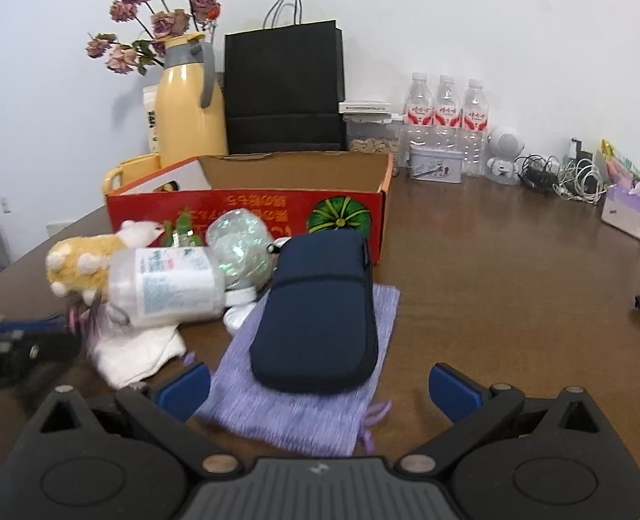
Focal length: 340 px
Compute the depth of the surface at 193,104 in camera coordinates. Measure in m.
about 0.54 metres
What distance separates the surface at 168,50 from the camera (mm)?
about 508 millimetres
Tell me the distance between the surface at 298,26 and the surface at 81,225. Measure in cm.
about 57 centimetres
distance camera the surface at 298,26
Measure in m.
about 0.56 metres
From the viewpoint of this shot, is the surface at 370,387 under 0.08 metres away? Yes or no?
no
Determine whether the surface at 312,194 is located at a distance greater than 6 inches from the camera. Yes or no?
yes
